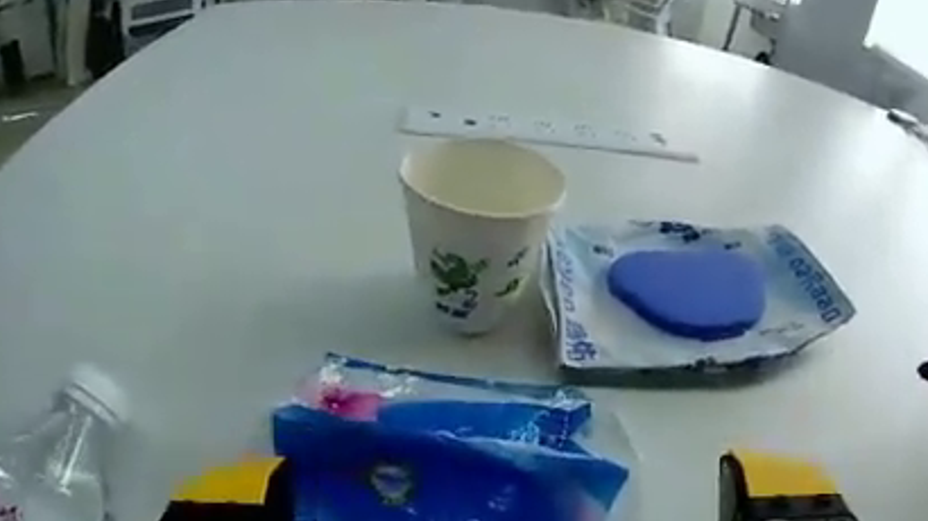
Prompt: Looking from the paper cup in the image, is the blue tissue pack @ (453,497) up or down?
Response: down

Prompt: Can you confirm whether the paper cup is narrower than 4 cm? Write 1 for yes and 0 for no.
Response: 0

